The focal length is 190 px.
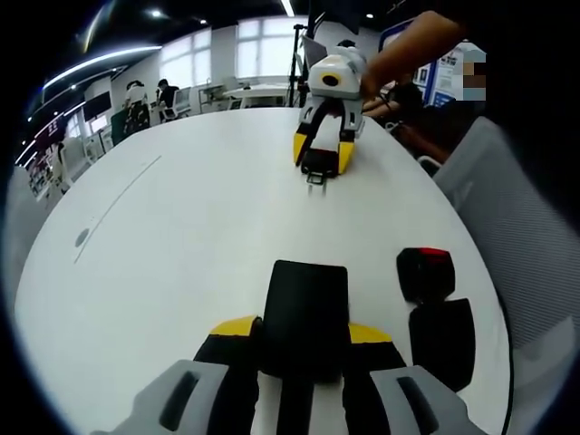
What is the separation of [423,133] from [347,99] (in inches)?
28.99

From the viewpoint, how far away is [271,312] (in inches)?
3.92

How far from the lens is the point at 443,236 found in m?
0.194

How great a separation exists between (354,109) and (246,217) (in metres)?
0.227

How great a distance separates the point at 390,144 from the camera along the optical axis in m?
0.403

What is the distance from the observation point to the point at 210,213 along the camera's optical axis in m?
0.204

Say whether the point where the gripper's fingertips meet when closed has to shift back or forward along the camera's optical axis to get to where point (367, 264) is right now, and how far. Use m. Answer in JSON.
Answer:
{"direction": "forward", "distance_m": 0.050}

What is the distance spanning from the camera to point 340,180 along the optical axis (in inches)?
10.17

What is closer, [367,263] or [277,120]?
[367,263]

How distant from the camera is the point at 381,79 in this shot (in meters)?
0.233

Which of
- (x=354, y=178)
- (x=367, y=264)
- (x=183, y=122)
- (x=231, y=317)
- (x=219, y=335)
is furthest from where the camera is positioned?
(x=183, y=122)

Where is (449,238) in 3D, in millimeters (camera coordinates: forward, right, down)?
(193, 193, 8)

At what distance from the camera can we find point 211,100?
285.3 cm

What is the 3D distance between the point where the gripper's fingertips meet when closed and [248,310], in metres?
0.045

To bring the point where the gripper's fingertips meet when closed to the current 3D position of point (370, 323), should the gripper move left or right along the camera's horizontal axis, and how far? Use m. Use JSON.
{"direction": "right", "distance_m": 0.050}

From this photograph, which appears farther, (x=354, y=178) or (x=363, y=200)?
(x=354, y=178)

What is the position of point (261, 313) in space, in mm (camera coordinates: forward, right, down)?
(132, -28, 60)

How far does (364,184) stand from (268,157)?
6.41 inches

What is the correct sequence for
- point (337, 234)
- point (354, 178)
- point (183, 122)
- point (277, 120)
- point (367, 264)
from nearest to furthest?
point (367, 264) < point (337, 234) < point (354, 178) < point (277, 120) < point (183, 122)

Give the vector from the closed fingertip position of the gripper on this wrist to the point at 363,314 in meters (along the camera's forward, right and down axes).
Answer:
(0.018, 0.046, 0.004)

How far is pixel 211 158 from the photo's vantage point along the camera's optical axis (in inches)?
12.06

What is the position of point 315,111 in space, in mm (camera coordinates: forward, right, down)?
(256, 25, -190)

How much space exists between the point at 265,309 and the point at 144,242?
17.6 cm

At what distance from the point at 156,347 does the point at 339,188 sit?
267mm

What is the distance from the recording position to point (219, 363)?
6.1 centimetres

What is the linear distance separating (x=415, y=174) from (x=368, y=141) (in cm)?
14.9

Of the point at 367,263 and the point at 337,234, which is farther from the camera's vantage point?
the point at 337,234
